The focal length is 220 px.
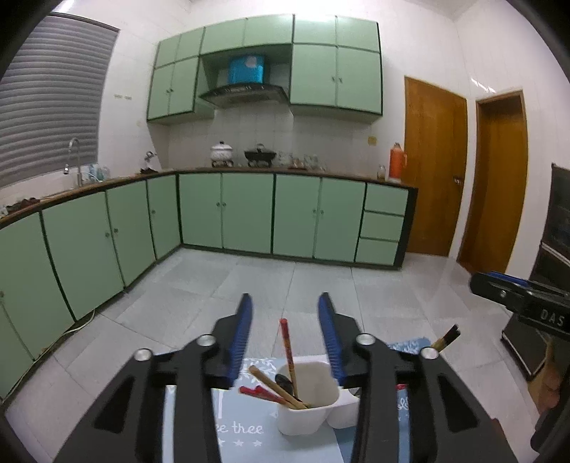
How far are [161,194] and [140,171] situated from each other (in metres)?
0.301

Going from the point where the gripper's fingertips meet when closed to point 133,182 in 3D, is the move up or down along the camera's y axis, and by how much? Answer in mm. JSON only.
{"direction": "up", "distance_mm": 467}

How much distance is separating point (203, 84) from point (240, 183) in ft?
3.932

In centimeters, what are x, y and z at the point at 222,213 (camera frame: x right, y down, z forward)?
(-55.3, -25.6, 188.3)

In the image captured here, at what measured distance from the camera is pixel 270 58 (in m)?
1.631

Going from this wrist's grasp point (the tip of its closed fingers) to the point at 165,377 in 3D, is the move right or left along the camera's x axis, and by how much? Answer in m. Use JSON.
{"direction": "left", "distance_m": 0.045}

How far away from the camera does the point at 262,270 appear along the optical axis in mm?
1770

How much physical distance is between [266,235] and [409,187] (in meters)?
1.295

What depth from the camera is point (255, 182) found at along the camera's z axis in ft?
5.701

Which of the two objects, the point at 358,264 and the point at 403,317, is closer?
the point at 403,317

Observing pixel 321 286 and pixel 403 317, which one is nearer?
pixel 403 317

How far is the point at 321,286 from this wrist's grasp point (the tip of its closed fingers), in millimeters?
1509

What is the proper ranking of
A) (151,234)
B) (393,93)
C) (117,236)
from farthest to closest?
1. (393,93)
2. (151,234)
3. (117,236)

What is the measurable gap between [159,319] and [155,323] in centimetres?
4.8

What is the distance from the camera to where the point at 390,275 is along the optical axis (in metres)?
1.776

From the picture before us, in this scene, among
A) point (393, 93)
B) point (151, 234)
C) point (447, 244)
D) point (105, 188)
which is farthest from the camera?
point (447, 244)

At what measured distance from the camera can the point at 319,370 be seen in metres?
0.246

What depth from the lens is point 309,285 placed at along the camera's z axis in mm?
1588

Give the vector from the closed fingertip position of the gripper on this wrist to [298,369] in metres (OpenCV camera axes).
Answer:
(0.017, 0.128, 0.115)

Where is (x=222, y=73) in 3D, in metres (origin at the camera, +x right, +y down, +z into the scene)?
(-0.716, -1.924, 1.863)

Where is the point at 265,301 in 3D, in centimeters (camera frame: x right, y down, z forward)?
(-12.4, 38.5, 138.3)

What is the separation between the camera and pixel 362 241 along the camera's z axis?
5.825 feet

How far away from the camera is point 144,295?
4.198ft

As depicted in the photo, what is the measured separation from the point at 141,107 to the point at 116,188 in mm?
1259

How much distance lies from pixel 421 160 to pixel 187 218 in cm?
252.0

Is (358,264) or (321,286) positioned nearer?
(321,286)

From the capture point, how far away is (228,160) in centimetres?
195.1
